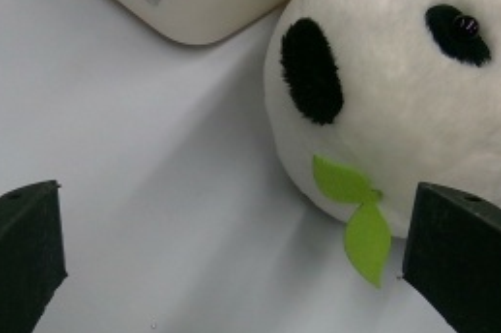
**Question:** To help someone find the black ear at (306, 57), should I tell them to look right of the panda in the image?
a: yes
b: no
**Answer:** b

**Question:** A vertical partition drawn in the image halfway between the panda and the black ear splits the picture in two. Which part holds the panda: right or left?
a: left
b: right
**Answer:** b

